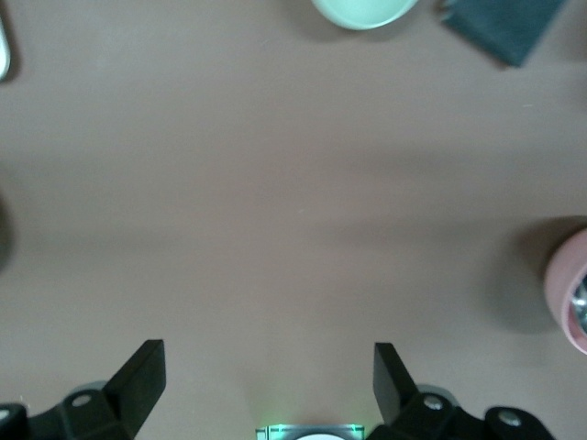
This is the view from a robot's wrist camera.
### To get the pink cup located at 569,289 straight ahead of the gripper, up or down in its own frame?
Down.

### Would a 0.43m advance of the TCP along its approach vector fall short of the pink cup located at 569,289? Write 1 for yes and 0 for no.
0

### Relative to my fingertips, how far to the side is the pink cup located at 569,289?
0.352m to the right.

